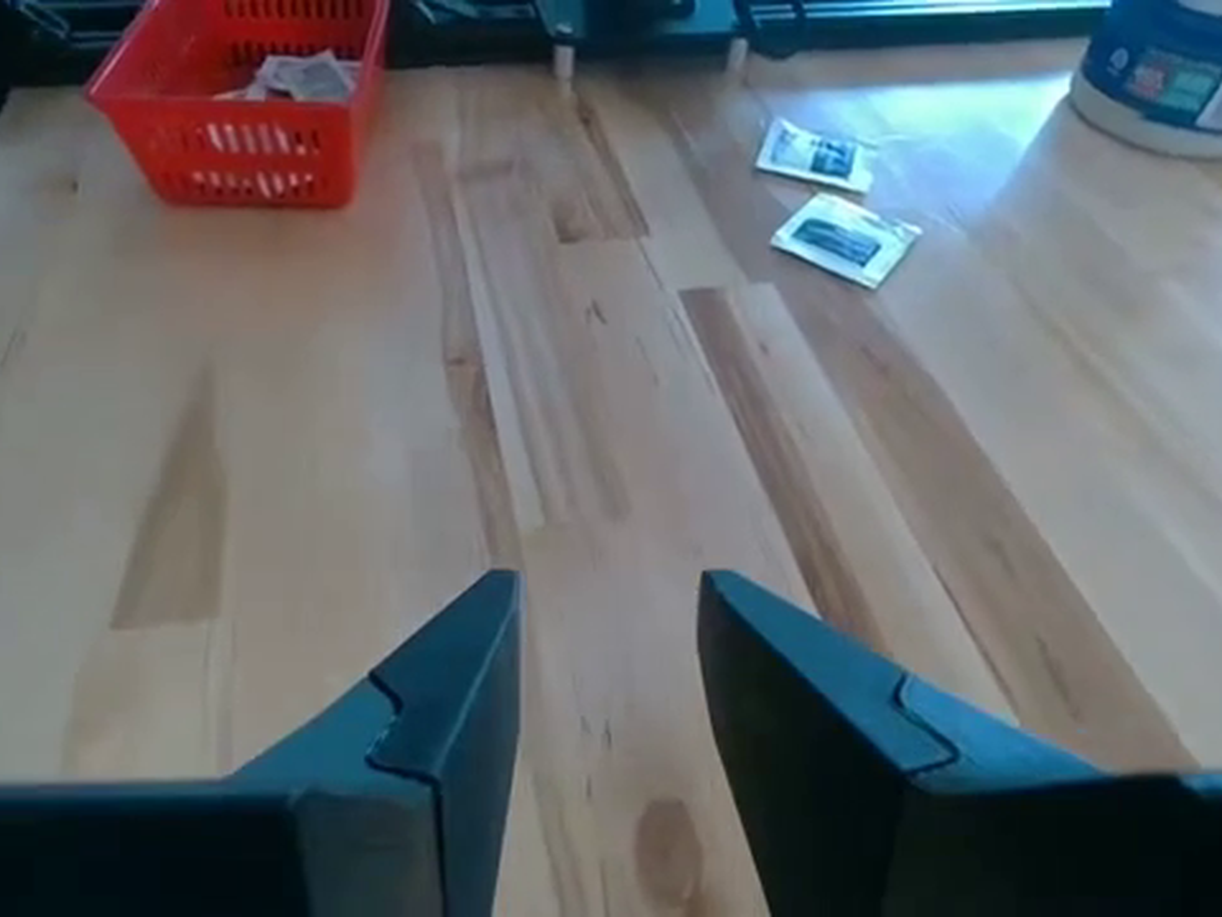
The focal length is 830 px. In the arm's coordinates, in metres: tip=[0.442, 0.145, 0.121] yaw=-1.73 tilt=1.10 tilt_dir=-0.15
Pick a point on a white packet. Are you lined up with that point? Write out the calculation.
White packet: pixel (836, 233)
Spot straight below the gripper: (596, 892)
Gap right in the picture ~ 0.125 m
Gap up in the picture ~ 0.281 m
Picture right, in the arm's axes = (cos(yaw), sin(yaw)) = (cos(-1.73), sin(-1.73)) = (-0.159, -0.987)
Picture up, in the arm's axes = (-sin(yaw), cos(yaw)) = (0.987, -0.159)
Move = gap right * picture right + gap up * picture up = 0.125 * (-0.159, -0.987) + 0.281 * (0.987, -0.159) = (0.257, -0.168) m
New position = tip + move = (0.442, 0.145) + (0.257, -0.168) = (0.699, -0.023) m
Distance to move = sqrt(0.257**2 + (-0.168)**2) = 0.307 m
Lined up (within 0.02 m)? 0.307 >= 0.02, so no
